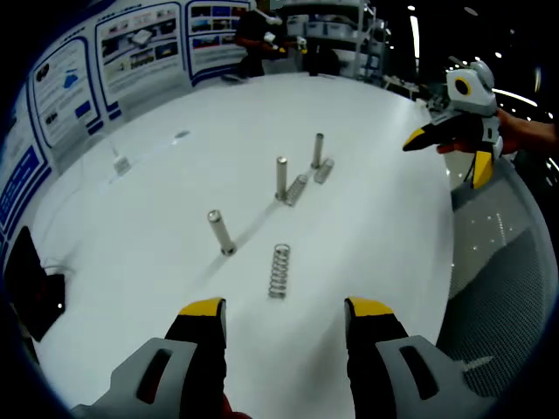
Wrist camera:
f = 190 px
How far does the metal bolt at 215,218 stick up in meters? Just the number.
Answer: 0.058
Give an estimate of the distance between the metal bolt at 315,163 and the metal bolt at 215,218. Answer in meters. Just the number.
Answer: 0.189
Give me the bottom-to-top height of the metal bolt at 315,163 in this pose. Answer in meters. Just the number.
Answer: 0.052
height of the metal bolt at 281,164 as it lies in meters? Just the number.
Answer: 0.057
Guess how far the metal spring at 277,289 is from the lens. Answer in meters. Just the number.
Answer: 0.161
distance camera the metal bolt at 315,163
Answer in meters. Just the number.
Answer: 0.276
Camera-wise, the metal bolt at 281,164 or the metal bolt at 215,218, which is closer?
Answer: metal bolt at 215,218
